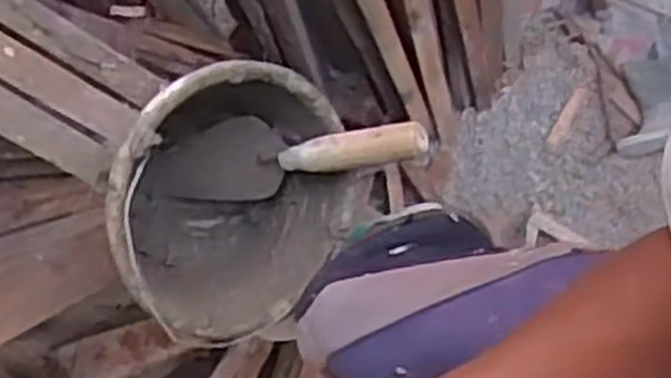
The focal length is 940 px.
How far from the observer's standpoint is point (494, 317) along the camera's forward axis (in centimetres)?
57.5

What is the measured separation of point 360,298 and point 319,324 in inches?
1.47

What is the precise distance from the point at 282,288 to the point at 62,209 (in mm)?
509

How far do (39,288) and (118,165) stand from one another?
0.29 meters

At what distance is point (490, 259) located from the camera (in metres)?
0.61

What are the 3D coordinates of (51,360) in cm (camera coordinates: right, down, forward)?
(-47.1, 28.4, 159.6)

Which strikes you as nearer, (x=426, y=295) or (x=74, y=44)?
(x=426, y=295)

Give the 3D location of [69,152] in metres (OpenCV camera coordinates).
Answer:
(-0.277, -0.039, 0.996)

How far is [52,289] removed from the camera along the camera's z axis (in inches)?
41.37

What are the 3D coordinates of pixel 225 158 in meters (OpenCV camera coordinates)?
(-0.114, -0.032, 0.991)

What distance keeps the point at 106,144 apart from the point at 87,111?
1.53 inches

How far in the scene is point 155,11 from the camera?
6.795 feet

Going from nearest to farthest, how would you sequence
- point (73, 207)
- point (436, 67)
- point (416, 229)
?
point (416, 229), point (73, 207), point (436, 67)

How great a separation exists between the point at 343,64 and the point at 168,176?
2.00 m

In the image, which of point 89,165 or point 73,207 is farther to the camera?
point 73,207

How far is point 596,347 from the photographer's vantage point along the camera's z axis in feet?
1.50

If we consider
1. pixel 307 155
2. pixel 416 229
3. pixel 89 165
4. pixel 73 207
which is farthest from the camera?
pixel 73 207

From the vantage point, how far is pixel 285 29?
259.6 cm

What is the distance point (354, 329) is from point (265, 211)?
0.39 m

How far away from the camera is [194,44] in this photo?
2249 mm

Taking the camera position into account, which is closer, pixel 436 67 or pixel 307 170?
pixel 307 170

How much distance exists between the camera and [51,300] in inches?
40.77

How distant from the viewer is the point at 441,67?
2823mm
